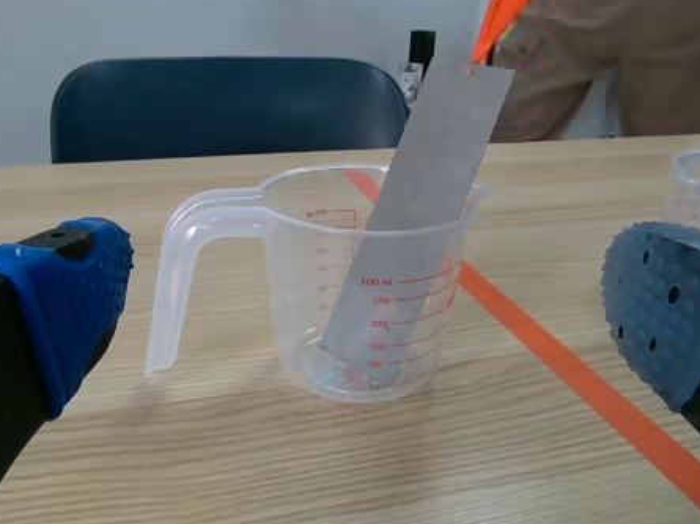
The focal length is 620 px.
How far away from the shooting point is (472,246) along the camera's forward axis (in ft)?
1.457

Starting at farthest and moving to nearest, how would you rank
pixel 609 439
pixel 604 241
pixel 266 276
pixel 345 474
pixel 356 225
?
1. pixel 604 241
2. pixel 266 276
3. pixel 356 225
4. pixel 609 439
5. pixel 345 474

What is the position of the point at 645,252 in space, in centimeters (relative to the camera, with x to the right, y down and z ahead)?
(4.7, -0.2, 10.2)

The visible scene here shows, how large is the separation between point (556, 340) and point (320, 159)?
1.191 ft

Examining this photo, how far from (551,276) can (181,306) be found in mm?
245

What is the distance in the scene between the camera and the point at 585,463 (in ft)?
0.809

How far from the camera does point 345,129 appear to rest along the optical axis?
0.772 meters

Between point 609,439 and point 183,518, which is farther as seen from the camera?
point 609,439

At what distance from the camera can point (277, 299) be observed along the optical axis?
0.265 m

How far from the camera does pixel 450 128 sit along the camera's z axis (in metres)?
0.247

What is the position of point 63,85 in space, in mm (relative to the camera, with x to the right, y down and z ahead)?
(-322, -199, 671)

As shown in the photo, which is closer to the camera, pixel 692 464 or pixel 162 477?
pixel 162 477

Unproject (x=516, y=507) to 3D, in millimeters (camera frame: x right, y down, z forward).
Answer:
(59, 87, 223)

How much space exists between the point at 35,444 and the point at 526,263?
0.313m

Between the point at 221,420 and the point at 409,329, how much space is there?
8.7cm

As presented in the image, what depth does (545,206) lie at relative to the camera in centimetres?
53.3

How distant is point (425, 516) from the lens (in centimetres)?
21.6

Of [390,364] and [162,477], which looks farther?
[390,364]

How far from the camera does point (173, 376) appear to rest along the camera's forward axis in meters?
0.282

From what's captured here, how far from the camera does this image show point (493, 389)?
0.288 metres

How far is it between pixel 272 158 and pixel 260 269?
10.51 inches

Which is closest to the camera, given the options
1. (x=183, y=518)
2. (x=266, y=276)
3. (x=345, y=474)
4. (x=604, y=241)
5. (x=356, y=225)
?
(x=183, y=518)

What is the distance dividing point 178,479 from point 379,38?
1.257 metres
